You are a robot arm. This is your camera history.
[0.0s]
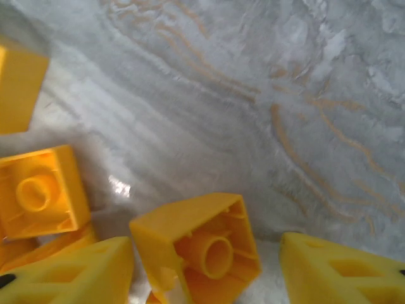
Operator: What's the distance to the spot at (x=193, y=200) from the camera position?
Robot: 3.7 inches.
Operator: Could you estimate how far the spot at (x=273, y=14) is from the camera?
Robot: 3.2 inches.
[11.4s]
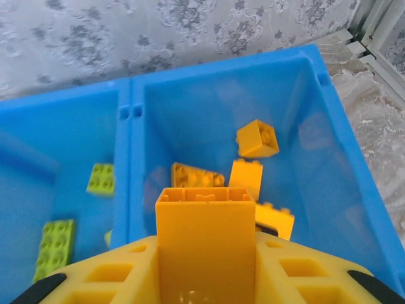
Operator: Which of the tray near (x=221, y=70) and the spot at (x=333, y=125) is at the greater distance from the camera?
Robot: The tray near (x=221, y=70).
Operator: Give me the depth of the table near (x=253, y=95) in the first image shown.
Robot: 3.4 inches.
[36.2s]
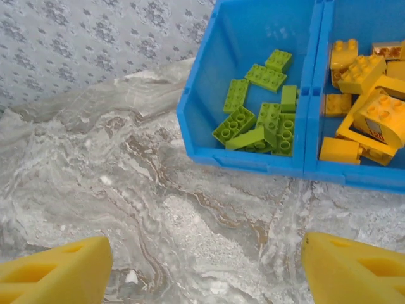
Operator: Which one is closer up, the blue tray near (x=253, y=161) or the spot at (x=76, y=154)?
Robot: The blue tray near (x=253, y=161).
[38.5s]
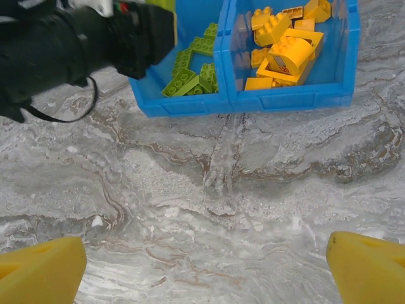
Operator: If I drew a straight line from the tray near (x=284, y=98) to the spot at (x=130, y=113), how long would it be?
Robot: 11.6 inches.
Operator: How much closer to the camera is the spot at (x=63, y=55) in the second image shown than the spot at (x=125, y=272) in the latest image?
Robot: 3.6 inches.
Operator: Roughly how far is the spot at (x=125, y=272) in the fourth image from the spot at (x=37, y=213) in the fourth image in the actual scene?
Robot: 9.2 inches.
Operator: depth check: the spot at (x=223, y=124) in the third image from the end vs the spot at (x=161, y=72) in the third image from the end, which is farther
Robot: The spot at (x=223, y=124) in the third image from the end.
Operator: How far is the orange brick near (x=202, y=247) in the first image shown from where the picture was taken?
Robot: 2.9 inches.
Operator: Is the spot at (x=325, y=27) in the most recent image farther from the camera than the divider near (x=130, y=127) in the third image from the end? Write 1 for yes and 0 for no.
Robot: 1
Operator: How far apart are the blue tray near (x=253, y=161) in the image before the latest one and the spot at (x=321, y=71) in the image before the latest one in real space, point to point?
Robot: 4.9 inches.
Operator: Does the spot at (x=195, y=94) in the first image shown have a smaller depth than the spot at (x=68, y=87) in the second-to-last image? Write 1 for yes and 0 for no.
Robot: 1
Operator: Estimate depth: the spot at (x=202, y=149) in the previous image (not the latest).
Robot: 13.3 inches.
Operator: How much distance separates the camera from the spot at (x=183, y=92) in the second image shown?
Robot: 8.4 inches.
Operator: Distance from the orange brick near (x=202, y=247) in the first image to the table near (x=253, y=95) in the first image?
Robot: 2.1 inches.
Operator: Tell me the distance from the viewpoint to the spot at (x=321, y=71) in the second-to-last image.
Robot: 10.1 inches.
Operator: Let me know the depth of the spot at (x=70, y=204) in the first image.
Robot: 3.5 inches.
